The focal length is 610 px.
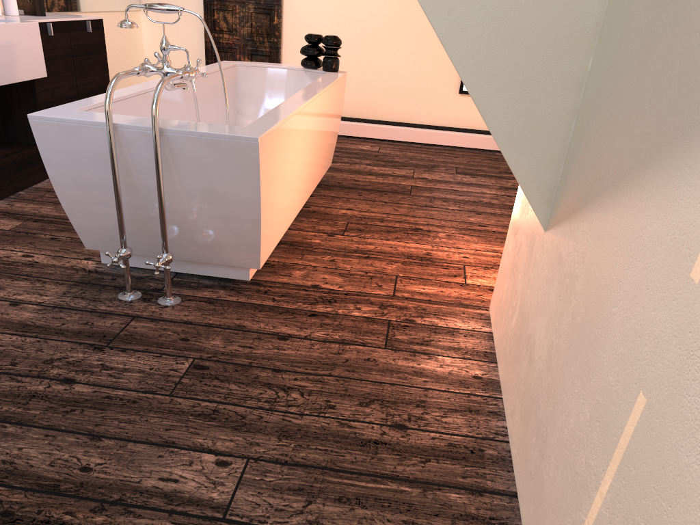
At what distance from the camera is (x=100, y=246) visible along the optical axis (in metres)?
2.44

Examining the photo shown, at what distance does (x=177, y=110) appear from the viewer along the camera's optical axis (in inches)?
119

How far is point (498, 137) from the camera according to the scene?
1.54 metres

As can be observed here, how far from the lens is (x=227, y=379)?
189 centimetres

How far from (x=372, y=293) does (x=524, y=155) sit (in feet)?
3.51

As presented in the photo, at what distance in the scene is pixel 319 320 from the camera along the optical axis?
7.41 ft

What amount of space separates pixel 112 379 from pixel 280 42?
4.00 m

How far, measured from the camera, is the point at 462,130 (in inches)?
202

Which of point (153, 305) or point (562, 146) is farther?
point (153, 305)

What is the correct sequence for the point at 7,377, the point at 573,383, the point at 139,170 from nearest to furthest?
the point at 573,383
the point at 7,377
the point at 139,170

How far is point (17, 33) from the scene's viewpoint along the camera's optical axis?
3.00m

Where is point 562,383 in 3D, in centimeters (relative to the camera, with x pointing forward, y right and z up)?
(128, 45, -21)

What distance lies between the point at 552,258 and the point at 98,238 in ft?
5.74

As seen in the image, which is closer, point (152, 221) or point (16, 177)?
point (152, 221)

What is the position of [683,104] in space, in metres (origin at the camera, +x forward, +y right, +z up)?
(0.89, 0.49, 0.27)

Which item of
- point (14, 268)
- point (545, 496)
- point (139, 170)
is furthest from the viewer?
point (14, 268)

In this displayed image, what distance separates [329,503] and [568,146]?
3.50 ft

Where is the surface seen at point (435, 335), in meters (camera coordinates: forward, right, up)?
(2.22, 0.31, -0.18)

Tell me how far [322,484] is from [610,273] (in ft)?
2.85

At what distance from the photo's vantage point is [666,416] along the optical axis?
794 mm

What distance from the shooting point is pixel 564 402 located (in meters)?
1.25

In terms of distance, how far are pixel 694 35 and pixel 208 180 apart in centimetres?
158

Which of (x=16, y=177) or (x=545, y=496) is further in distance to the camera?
(x=16, y=177)
